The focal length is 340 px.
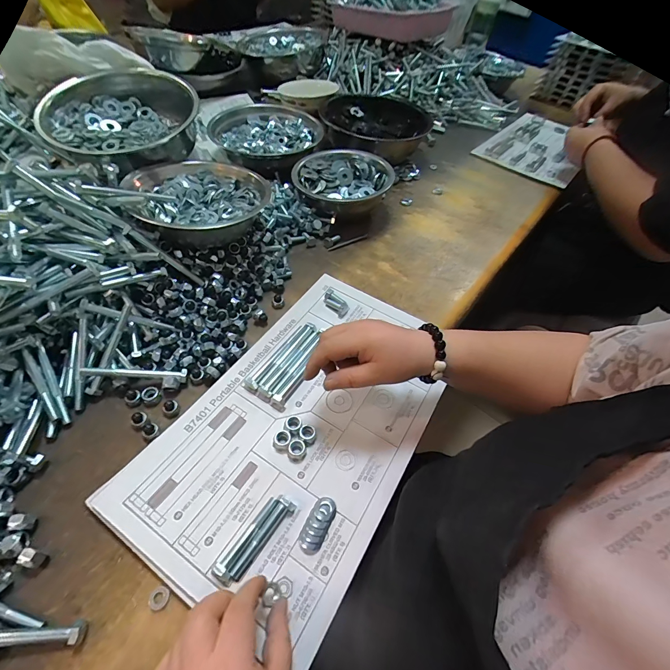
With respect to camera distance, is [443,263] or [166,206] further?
[443,263]

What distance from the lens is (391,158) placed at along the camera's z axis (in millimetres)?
741

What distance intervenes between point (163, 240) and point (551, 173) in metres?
0.893

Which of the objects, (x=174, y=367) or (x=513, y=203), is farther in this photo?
(x=513, y=203)

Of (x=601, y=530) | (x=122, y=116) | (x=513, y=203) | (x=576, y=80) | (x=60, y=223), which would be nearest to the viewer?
(x=601, y=530)

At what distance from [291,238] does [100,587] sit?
19.03 inches

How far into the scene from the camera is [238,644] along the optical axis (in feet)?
0.683

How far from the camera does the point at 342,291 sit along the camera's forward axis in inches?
19.37

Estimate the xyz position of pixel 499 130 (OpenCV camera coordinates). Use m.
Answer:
(0.456, -0.565, 0.944)

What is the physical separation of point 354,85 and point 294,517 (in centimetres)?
104.9

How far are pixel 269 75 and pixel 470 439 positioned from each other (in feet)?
3.872

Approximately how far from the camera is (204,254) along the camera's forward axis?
46.0 cm

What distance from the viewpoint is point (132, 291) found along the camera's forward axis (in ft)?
1.417

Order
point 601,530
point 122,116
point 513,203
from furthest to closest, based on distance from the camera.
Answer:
point 513,203 > point 122,116 > point 601,530

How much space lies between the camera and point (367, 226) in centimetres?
60.8

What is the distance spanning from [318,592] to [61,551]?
22.8 cm

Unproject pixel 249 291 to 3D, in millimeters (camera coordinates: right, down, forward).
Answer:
(-123, -63, 490)

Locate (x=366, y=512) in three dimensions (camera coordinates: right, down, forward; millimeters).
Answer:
(29, 166, 321)

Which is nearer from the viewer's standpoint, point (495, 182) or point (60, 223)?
point (60, 223)

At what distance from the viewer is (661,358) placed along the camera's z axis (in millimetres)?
221

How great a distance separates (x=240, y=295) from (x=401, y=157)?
1.731ft

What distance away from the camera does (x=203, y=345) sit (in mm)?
416

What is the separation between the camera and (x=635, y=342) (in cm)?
24.0
